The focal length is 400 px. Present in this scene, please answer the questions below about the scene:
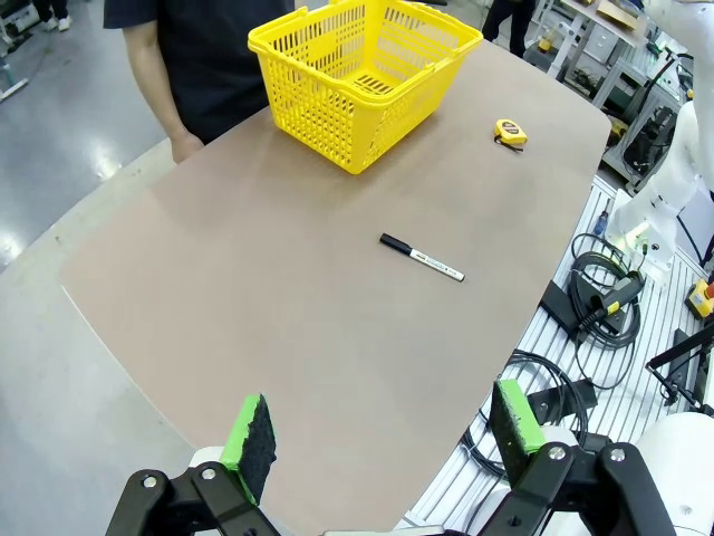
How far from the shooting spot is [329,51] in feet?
2.250

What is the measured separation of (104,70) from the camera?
7.044ft

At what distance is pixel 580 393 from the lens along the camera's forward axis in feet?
2.135

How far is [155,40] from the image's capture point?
655 millimetres

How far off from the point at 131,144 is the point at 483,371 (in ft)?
6.660

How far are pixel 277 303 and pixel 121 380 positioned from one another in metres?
1.086

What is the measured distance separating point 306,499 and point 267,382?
150 millimetres

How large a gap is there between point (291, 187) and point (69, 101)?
2.388 meters

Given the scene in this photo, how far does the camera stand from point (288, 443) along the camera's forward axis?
44.3cm

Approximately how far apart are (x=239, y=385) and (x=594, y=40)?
13.710 ft

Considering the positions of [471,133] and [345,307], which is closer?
[345,307]

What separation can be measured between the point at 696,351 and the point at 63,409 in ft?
6.531

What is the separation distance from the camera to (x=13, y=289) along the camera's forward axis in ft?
4.341

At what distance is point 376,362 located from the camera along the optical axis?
50.7cm

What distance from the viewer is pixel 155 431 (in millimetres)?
1188

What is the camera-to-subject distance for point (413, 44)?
2.318 feet

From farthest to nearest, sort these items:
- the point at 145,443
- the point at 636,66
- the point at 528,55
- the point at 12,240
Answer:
the point at 528,55, the point at 636,66, the point at 12,240, the point at 145,443

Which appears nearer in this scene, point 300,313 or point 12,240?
point 300,313

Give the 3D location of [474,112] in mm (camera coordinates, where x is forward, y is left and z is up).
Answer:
(796, -255, 341)

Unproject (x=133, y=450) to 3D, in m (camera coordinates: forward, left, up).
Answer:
(1.140, 0.756, -0.609)

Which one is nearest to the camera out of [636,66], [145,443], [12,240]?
[145,443]

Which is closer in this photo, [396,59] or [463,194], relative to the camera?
[463,194]

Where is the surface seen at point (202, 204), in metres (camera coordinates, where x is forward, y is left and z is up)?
(0.589, 0.236, 0.103)
